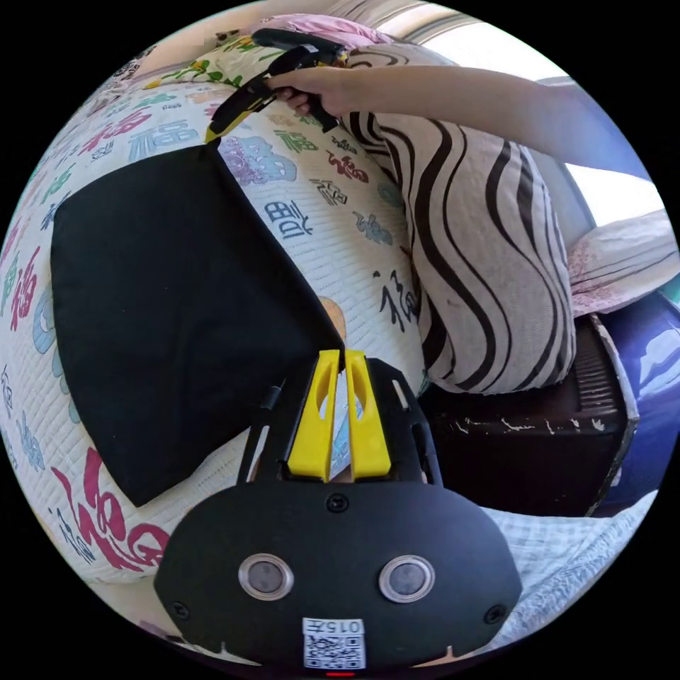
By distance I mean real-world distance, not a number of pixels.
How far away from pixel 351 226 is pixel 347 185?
138 millimetres

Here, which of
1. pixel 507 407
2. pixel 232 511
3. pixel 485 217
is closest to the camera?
pixel 232 511

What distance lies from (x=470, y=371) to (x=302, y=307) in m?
0.239

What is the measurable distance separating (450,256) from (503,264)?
0.235 feet

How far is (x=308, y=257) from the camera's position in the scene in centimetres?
24.3

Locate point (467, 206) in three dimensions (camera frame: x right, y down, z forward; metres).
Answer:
(0.159, -0.179, 0.184)

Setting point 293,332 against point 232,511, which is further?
point 293,332

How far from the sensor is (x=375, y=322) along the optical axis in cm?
28.4

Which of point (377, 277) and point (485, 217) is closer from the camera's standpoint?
point (485, 217)

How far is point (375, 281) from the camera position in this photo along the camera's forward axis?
300mm

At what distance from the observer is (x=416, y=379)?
1.028ft

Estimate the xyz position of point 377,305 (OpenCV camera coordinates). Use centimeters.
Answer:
(5.4, -6.3, 29.2)

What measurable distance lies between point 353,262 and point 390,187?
0.363 meters

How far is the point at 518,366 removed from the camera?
0.213 metres

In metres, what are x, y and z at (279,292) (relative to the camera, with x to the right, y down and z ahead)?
(-0.071, -0.063, 0.214)

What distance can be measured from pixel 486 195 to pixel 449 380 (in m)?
0.270

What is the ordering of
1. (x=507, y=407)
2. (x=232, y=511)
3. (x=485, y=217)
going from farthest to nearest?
(x=507, y=407) > (x=485, y=217) > (x=232, y=511)

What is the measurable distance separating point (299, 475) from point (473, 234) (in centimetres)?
29.1

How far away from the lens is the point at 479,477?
258 mm

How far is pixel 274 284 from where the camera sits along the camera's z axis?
21.1cm

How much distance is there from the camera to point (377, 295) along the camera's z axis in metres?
0.296

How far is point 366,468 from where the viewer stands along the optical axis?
0.201 ft
